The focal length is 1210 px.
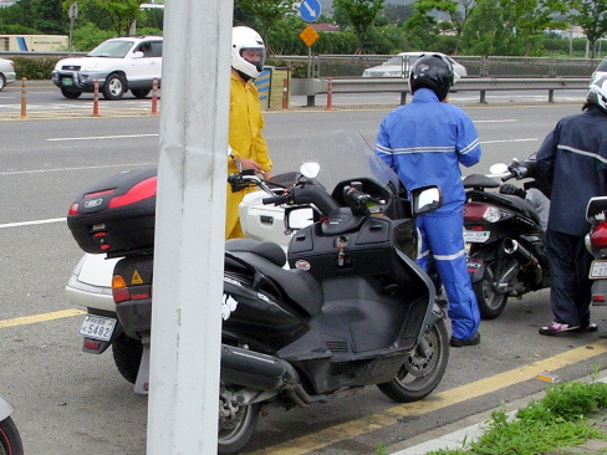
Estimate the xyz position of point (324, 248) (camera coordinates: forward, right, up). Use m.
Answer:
(6.22, 0.10, -0.11)

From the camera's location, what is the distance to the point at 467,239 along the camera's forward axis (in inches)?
335

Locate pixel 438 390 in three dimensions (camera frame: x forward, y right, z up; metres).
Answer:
(6.97, 0.77, -0.93)

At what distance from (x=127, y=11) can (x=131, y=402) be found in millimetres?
40408

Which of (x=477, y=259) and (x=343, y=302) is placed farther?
(x=477, y=259)

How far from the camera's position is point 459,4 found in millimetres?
55260

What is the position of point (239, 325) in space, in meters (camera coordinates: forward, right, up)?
(5.50, -0.29, -0.44)

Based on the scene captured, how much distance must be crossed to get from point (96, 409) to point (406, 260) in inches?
69.4

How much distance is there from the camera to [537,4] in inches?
2214

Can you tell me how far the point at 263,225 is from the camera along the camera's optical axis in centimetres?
835

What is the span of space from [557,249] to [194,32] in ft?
17.7

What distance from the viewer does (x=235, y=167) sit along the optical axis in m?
6.82

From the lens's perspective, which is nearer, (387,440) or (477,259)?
(387,440)

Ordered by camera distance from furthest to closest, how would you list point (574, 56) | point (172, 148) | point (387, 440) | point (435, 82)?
point (574, 56)
point (435, 82)
point (387, 440)
point (172, 148)

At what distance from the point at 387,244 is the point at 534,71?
3835 cm

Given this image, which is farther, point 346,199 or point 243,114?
point 243,114

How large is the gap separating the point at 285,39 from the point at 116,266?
47564 mm

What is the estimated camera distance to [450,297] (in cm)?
763

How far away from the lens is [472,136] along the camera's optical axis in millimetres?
7431

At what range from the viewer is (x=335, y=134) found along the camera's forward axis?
648 centimetres

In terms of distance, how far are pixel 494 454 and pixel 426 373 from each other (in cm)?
110

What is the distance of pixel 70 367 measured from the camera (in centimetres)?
684

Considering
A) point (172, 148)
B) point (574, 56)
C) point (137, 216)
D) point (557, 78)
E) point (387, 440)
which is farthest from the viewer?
point (574, 56)
